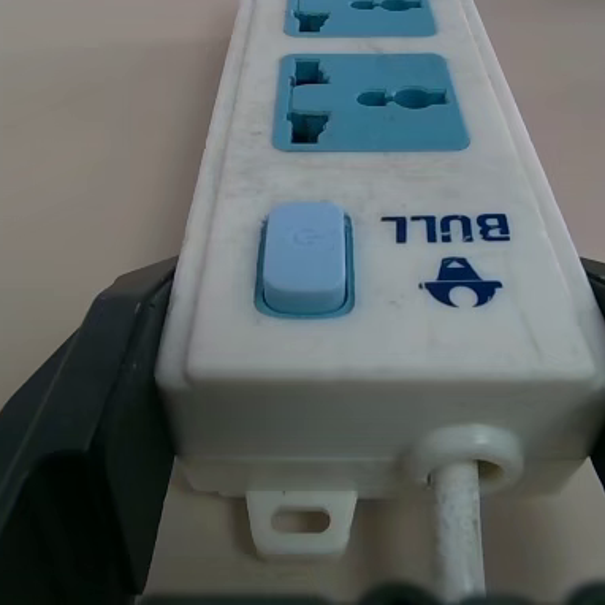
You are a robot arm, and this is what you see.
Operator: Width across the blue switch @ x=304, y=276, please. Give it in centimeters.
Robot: 1.1 cm.
